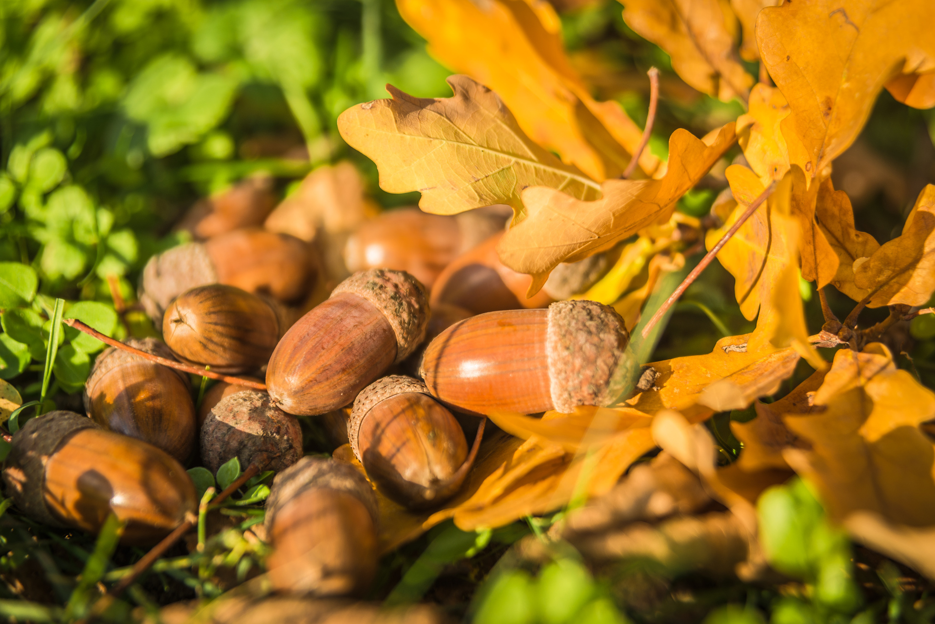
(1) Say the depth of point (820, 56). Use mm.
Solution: Close to 97 millimeters.
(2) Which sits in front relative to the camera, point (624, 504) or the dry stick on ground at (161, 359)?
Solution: Point (624, 504), I think.
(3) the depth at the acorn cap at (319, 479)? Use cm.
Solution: Somewhere near 9.1 centimeters.
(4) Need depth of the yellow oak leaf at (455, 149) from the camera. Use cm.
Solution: About 10.7 centimeters.
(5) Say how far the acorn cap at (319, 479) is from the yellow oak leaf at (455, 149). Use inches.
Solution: I get 2.1 inches.
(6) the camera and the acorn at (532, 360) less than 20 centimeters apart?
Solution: Yes
